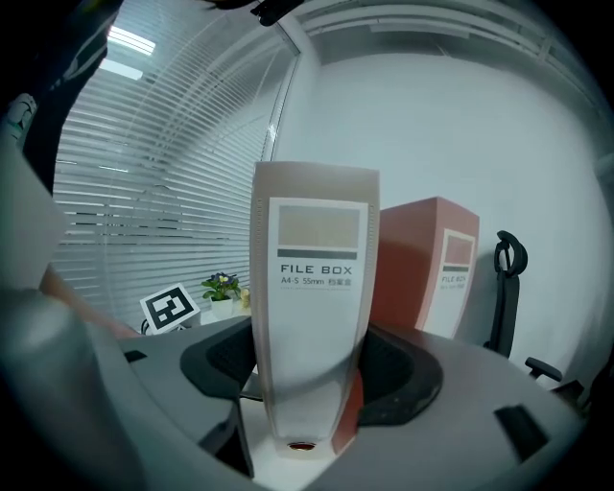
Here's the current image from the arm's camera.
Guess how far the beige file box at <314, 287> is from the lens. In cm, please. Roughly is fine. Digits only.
6

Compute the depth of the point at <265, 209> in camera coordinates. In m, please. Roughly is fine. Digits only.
0.06

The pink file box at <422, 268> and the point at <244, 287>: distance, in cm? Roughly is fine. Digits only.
64

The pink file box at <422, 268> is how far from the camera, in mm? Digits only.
73

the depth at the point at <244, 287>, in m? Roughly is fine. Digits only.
0.58

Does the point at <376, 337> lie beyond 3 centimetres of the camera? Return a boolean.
true

